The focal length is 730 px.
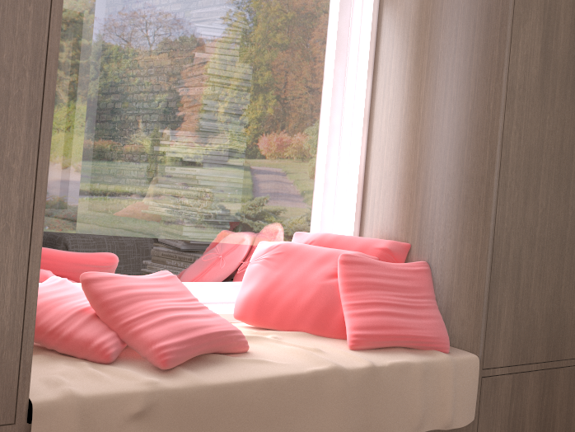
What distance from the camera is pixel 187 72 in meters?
2.44

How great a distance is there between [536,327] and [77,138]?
1.63 meters

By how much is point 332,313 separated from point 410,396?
0.35 m

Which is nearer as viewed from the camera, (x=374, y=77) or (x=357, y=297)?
(x=357, y=297)

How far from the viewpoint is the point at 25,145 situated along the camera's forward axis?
1437mm

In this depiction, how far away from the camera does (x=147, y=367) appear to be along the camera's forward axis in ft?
5.90

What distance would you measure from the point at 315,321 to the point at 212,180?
61cm

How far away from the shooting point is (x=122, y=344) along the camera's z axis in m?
1.86

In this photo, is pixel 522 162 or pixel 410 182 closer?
pixel 522 162

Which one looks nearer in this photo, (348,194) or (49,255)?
(49,255)

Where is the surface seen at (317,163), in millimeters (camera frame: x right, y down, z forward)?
(115, -201, 2801)

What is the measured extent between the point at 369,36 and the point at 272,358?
1345mm

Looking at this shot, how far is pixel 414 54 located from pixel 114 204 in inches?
46.4

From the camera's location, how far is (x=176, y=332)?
6.03 ft

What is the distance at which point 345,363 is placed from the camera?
6.69 feet

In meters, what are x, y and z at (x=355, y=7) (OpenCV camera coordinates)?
(0.26, -0.80, 2.80)

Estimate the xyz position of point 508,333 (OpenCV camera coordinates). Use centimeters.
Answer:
(72, 38, 241)

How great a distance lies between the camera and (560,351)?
2594mm

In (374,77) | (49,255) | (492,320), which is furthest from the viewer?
(374,77)

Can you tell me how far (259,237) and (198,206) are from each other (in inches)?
11.0

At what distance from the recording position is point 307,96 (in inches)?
108

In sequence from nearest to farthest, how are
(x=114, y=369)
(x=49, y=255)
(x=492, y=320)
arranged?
1. (x=114, y=369)
2. (x=49, y=255)
3. (x=492, y=320)

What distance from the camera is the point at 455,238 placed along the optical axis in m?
2.42
